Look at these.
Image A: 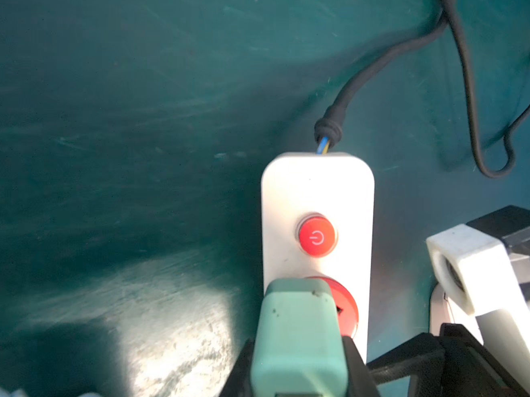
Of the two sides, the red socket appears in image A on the right.
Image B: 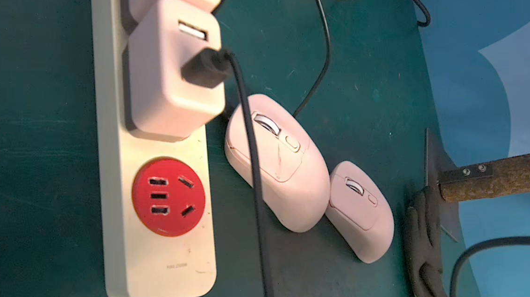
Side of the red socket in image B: left.
